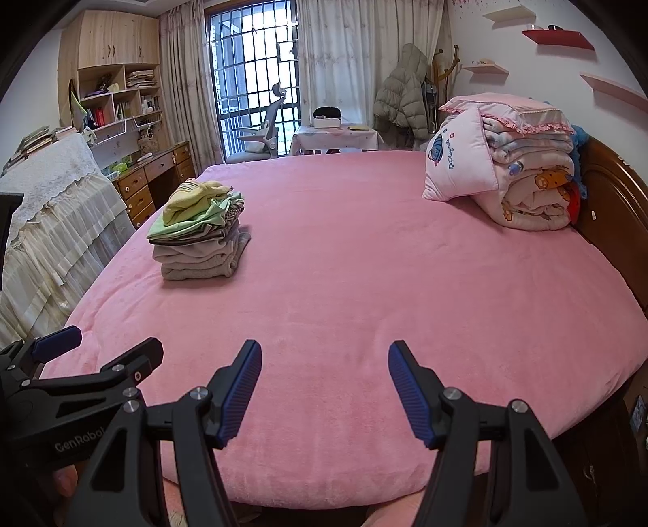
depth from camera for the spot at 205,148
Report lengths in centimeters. 214.8 centimeters.
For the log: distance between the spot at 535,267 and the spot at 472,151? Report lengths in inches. 18.2 inches.
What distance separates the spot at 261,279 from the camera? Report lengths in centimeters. 61.0 centimeters.
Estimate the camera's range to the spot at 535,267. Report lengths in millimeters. 605 millimeters.
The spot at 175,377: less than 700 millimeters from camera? Yes.
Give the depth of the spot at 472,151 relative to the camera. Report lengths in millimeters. 696 millimeters.
